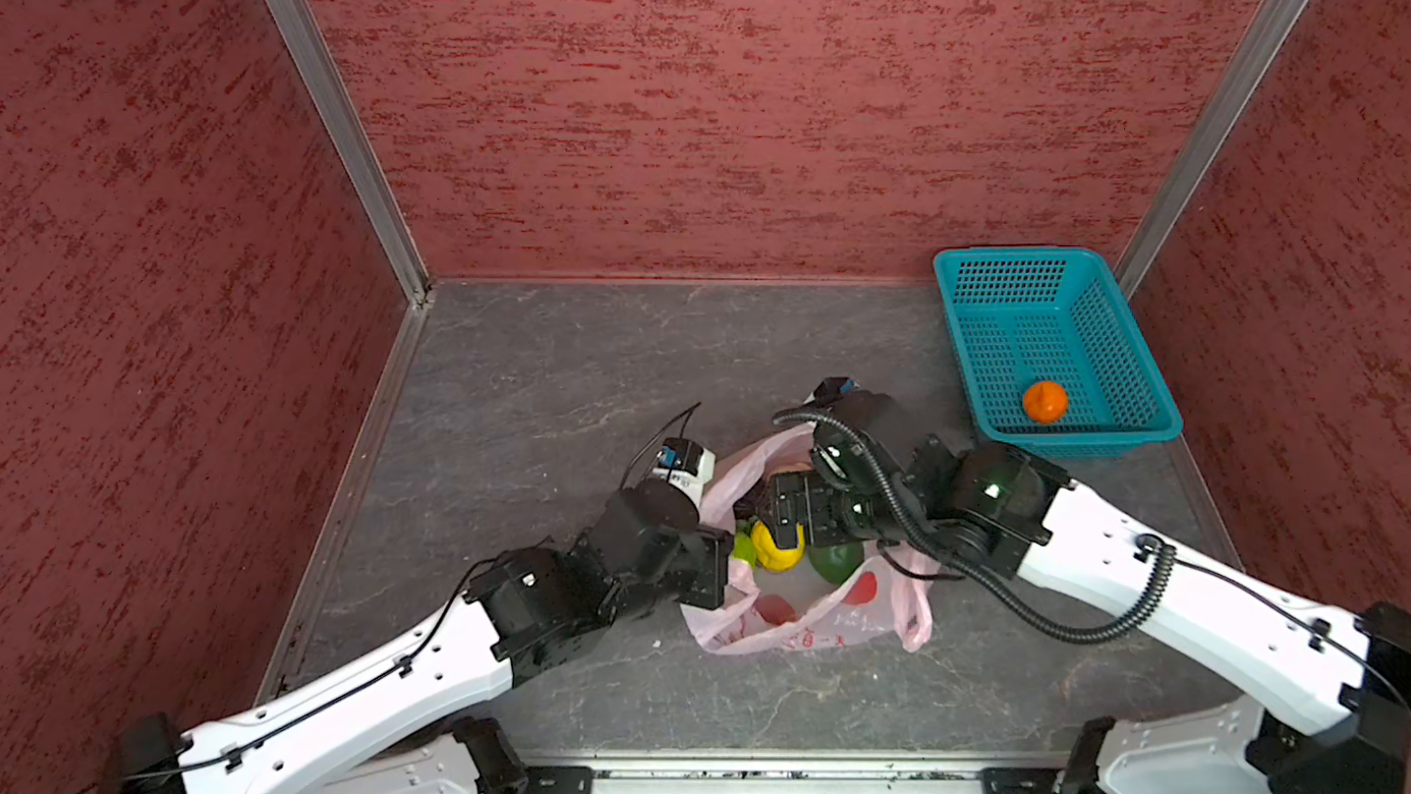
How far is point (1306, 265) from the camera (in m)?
0.882
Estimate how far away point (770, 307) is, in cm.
121.7
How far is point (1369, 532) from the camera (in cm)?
78.8
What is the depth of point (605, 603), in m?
0.553
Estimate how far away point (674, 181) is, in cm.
111.3
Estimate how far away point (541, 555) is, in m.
0.552
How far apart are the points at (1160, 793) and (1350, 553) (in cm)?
41.9
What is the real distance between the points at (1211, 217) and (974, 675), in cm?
73.1
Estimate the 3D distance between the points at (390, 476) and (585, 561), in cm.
57.5
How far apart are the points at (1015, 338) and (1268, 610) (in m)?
0.771
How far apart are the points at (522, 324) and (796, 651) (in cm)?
66.5
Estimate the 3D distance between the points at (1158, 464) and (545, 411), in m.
0.874
